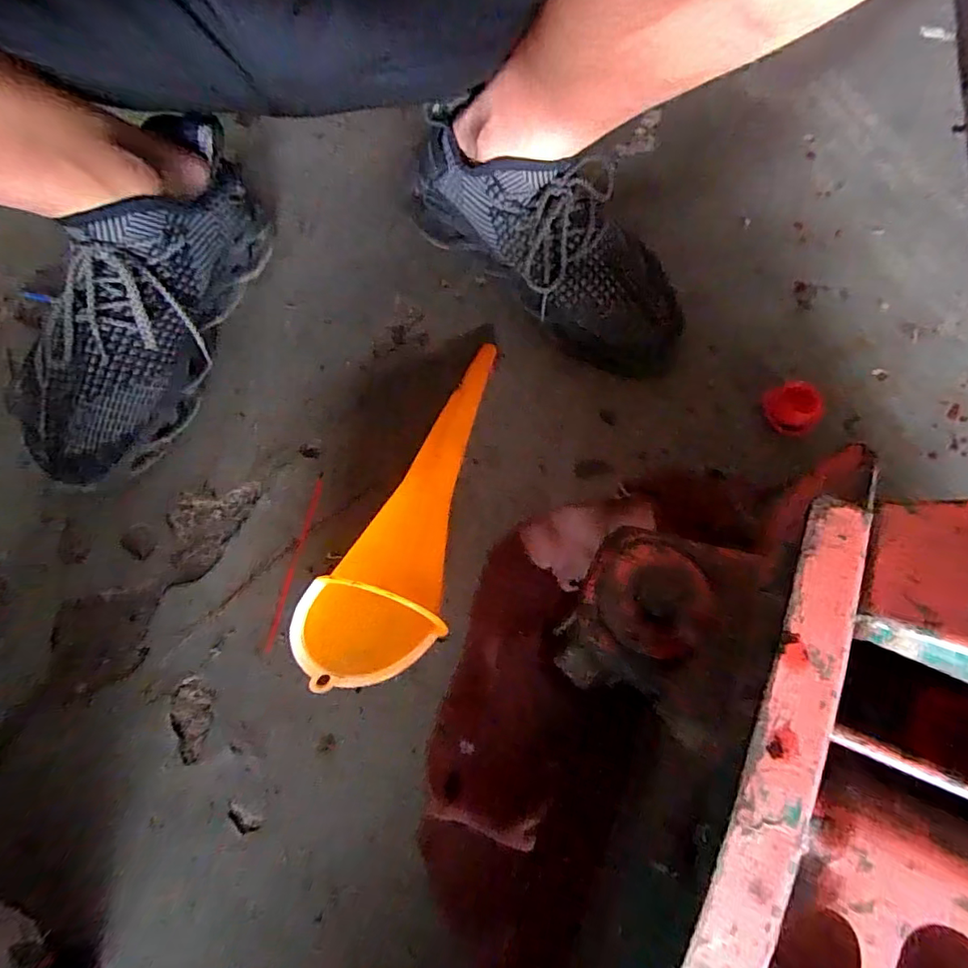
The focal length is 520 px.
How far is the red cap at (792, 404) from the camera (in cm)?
40.7
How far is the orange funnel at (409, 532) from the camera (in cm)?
33.2
